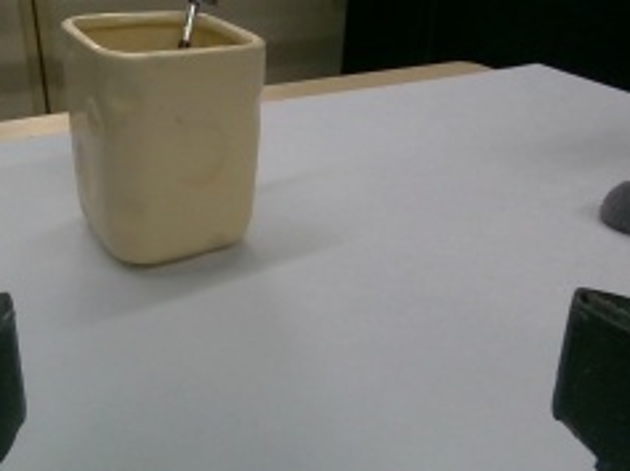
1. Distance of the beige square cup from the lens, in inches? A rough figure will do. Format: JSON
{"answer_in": 10}
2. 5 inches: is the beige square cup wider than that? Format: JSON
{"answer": false}
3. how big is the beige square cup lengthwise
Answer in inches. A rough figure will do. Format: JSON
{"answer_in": 5}
